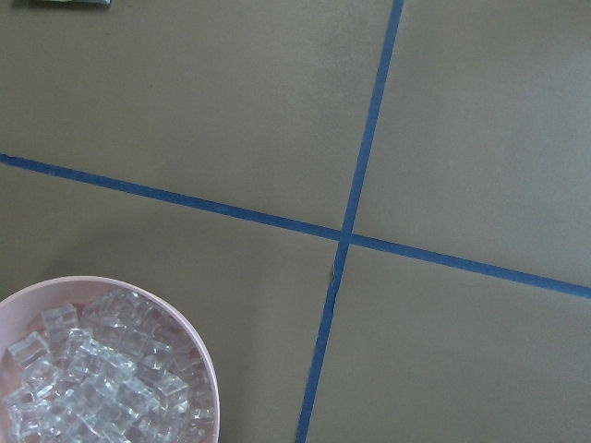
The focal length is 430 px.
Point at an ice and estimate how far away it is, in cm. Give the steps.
Position in the image: (31, 348)
Edges: (23, 340), (35, 360)
Apparent size = √((35 − 23)² + (360 − 340)²) = 23 px
Physical size ≈ 2.0 cm
Depth = focal length × physical size ÷ apparent size = 430 × 2.0 ÷ 23 = 37.4 cm
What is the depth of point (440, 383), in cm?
39.8
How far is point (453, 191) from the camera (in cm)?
41.4
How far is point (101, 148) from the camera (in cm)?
41.8
